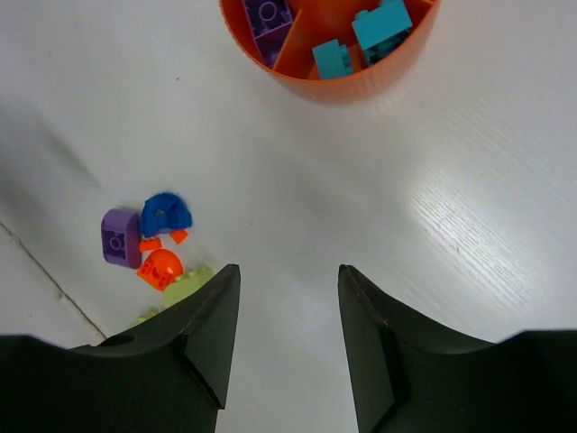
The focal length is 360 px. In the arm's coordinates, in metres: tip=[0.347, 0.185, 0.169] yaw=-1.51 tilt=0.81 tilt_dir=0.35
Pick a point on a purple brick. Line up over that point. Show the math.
Purple brick: pixel (269, 16)
Going straight down, the gripper lands at: (347, 226)
Gap right in the image ~ -0.049 m
Gap up in the image ~ 0.160 m
Image right, in the arm's axes = (cos(yaw), sin(yaw)) = (cos(-1.51), sin(-1.51)) = (0.061, -0.998)
Image up, in the arm's axes = (-sin(yaw), cos(yaw)) = (0.998, 0.061)
Move = gap right * image right + gap up * image up = -0.049 * (0.061, -0.998) + 0.160 * (0.998, 0.061) = (0.157, 0.059) m
Target = tip + move = (0.347, 0.185) + (0.157, 0.059) = (0.504, 0.244) m
Length of the move = sqrt(0.157**2 + 0.059**2) = 0.168 m
Already lined up (within 0.02 m)? 0.168 >= 0.02, so no
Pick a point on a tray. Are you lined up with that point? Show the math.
Tray: pixel (361, 85)
Going straight down, the gripper lands at: (347, 226)
Gap right in the image ~ 0.019 m
Gap up in the image ~ 0.107 m
Image right, in the arm's axes = (cos(yaw), sin(yaw)) = (cos(-1.51), sin(-1.51)) = (0.061, -0.998)
Image up, in the arm's axes = (-sin(yaw), cos(yaw)) = (0.998, 0.061)
Move = gap right * image right + gap up * image up = 0.019 * (0.061, -0.998) + 0.107 * (0.998, 0.061) = (0.108, -0.012) m
Target = tip + move = (0.347, 0.185) + (0.108, -0.012) = (0.455, 0.173) m
Length of the move = sqrt(0.108**2 + (-0.012)**2) = 0.109 m
Lined up (within 0.02 m)? 0.109 >= 0.02, so no
